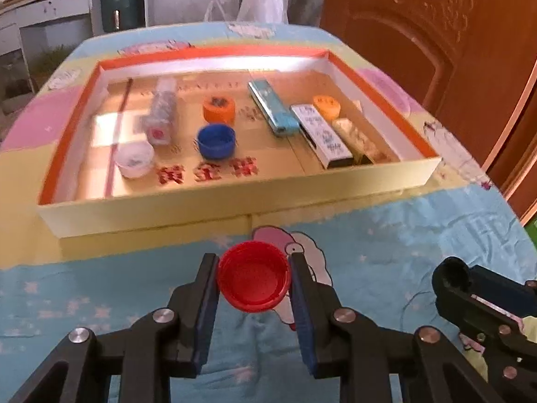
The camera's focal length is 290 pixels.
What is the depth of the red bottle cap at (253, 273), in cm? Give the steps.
Real size ≈ 3.0 cm
Edges: (253, 240), (253, 312)
Size in pixels = 312 - 240 = 72 px
Distance = focal length × real size / size in pixels = 290 × 3.0 / 72 = 12.1 cm
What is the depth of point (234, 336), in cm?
13.0
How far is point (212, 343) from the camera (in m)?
0.13
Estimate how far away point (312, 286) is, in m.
0.10
